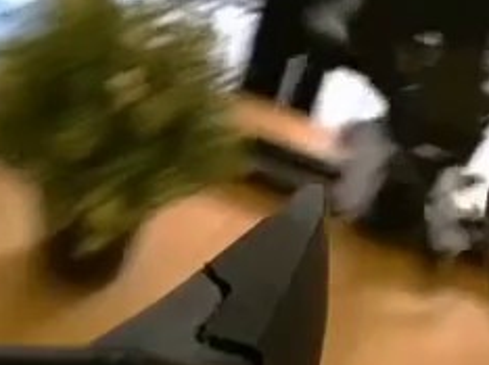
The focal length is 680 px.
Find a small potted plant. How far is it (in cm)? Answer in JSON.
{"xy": [101, 124], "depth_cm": 39.3}
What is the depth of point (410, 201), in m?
0.645
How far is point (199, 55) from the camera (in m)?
0.430
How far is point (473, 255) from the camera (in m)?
0.676
